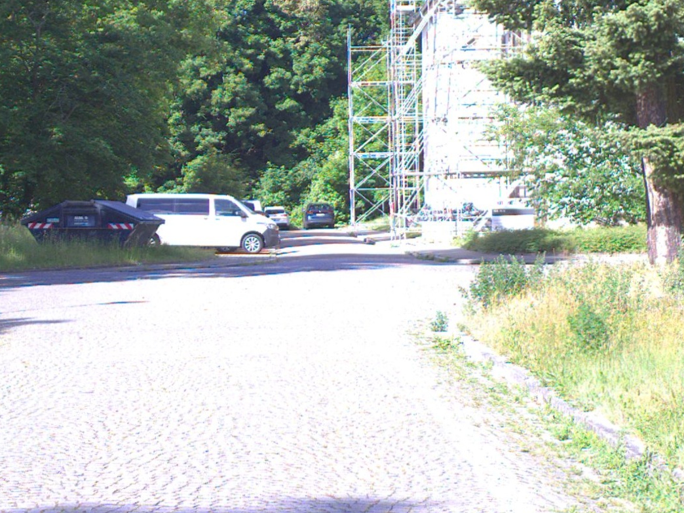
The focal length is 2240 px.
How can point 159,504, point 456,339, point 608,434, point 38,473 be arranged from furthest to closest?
point 456,339, point 608,434, point 38,473, point 159,504

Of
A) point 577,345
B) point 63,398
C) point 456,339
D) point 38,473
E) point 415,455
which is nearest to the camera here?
point 38,473

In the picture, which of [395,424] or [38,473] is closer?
[38,473]

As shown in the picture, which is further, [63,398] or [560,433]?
[63,398]

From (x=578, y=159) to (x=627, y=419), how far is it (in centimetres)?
5598

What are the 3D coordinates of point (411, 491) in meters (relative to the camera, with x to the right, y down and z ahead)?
(0.38, 1.27, 12.21)

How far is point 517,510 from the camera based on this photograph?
11620 millimetres

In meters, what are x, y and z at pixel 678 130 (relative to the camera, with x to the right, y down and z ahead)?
(4.66, -1.73, 31.18)

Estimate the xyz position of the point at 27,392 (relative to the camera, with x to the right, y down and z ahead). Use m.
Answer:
(-2.62, 1.12, 18.63)

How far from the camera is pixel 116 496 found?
11.7 m

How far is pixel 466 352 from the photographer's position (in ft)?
79.1

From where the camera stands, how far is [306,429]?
15.1 m

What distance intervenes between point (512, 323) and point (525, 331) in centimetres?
215

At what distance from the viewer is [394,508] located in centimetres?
1142

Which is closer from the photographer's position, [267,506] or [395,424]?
[267,506]

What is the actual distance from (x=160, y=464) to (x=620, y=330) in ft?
21.0

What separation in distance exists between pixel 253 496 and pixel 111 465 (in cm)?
156

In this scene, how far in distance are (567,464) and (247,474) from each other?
2.32 m

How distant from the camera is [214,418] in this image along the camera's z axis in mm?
15776

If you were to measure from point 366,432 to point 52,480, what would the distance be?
3.42m

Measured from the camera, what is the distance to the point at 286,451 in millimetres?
13740

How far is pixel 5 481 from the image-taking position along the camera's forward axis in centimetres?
1215

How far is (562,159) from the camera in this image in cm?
6241
